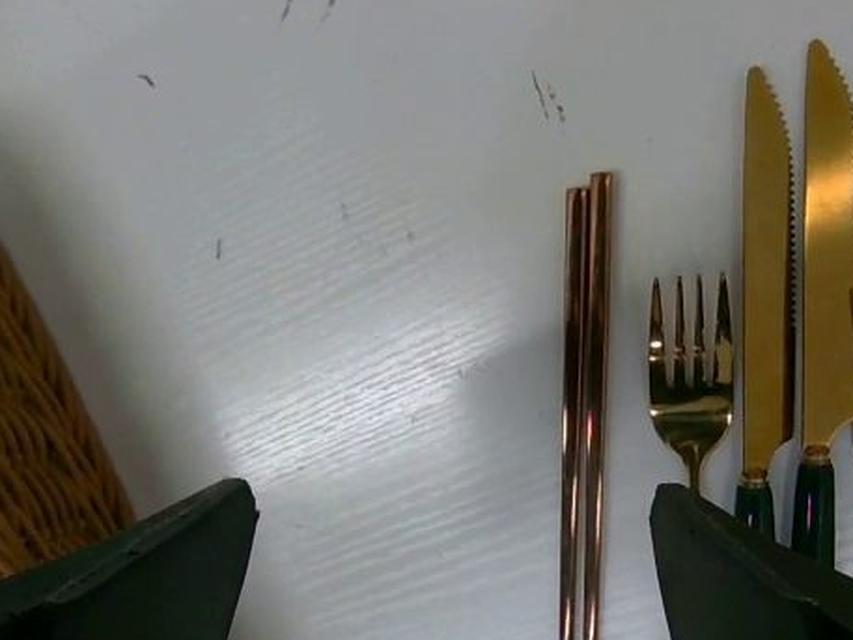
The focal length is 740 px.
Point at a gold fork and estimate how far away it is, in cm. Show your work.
Location: (691, 409)
Edges: (650, 384), (730, 384)
Size in pixels = 730 - 650 = 80 px
Physical size: about 2.3 cm
Distance = focal length * physical size / size in pixels = 740 * 2.3 / 80 = 21.3 cm
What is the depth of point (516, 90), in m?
0.216
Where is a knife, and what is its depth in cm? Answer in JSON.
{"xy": [831, 331], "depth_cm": 20.6}
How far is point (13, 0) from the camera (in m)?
0.246
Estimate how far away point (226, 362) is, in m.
0.251
